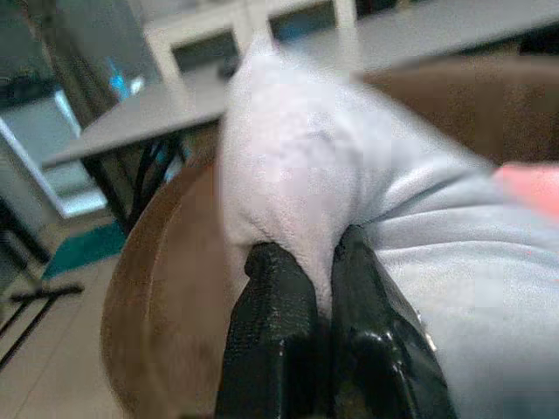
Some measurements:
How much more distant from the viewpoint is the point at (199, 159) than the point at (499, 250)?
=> 20 inches.
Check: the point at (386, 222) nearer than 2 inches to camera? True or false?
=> False.
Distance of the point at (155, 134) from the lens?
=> 29 inches.
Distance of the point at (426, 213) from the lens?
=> 4 inches.
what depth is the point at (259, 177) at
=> 3 inches.
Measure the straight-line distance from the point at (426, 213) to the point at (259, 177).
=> 2 inches.
